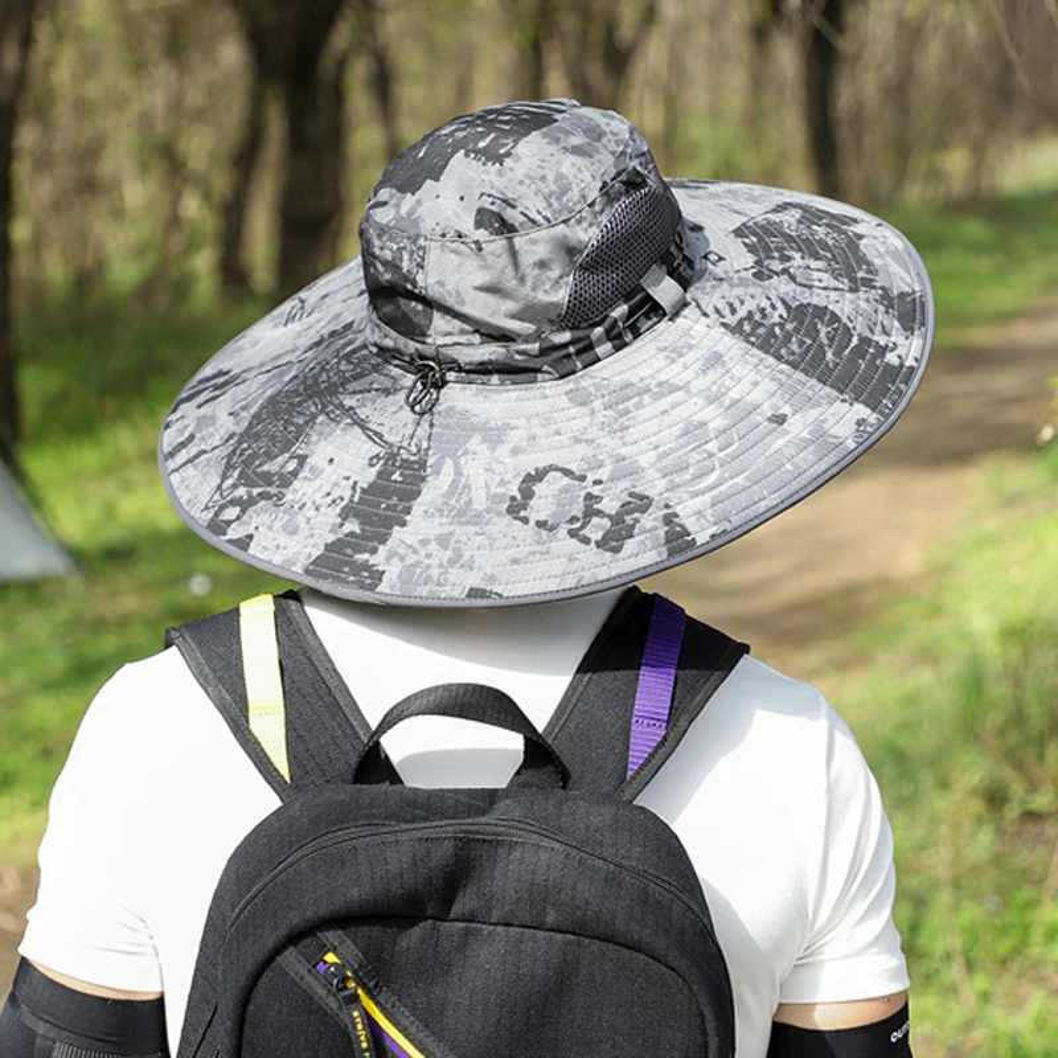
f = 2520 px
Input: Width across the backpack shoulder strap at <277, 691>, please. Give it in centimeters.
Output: My estimate is 6 centimeters.
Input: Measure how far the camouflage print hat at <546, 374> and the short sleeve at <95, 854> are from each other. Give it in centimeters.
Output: Close to 36 centimeters.
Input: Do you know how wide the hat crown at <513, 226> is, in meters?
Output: Around 0.17 meters across.
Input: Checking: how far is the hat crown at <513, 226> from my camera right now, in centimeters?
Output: About 139 centimeters from the camera.
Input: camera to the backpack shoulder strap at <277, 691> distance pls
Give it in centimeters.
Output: Somewhere near 135 centimeters.
